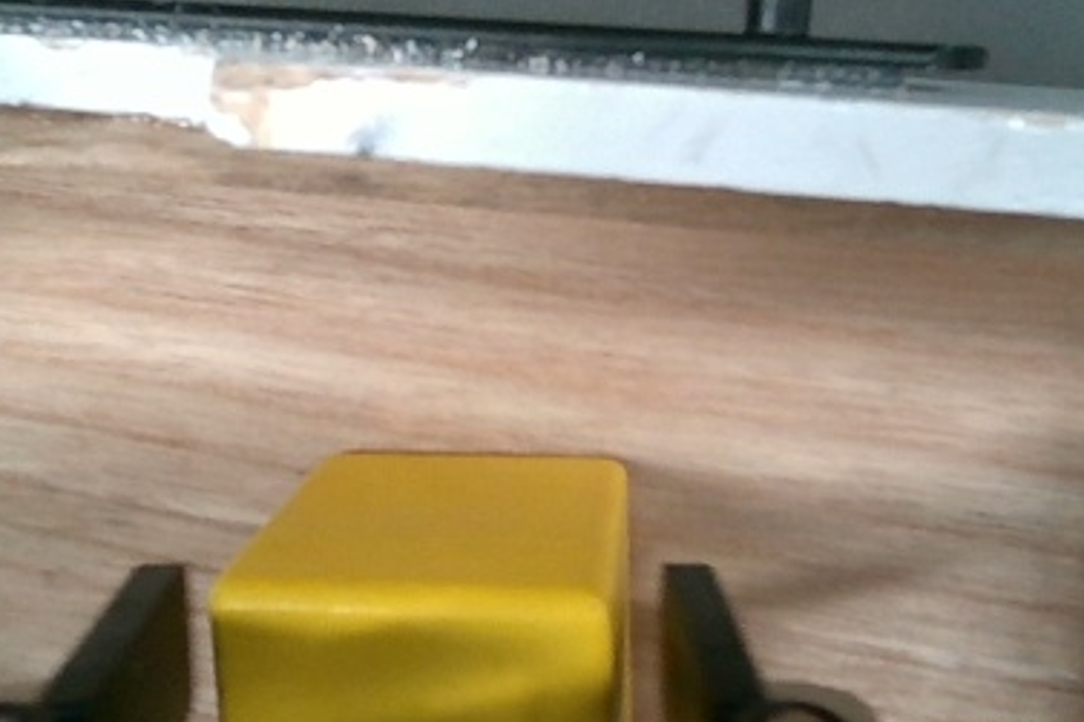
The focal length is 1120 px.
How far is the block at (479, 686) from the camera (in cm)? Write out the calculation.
True size ≈ 4.9 cm
Edges: (217, 686), (628, 686)
Apparent size = 628 - 217 = 411 px
Depth = focal length · true size / apparent size = 1120 · 4.9 / 411 = 13.4 cm
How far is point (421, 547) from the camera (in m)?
0.14
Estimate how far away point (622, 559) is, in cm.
14.9
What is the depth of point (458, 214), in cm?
17.0
